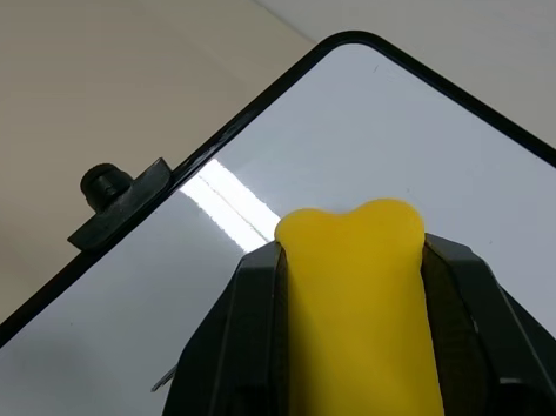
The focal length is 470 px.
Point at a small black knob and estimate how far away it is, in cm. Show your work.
Location: (104, 183)
Edge pixels: (85, 199), (119, 170)
Size in the image = sqrt((119 - 85)**2 + (199 - 170)**2) = 45 px
Real size ~ 1.2 cm
Depth = focal length * real size / size in the image = 470 * 1.2 / 45 = 12.5 cm
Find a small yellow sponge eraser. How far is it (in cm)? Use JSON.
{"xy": [364, 404], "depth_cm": 8.4}
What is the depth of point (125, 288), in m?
0.120
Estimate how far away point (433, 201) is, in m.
0.124
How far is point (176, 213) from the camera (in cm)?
12.8
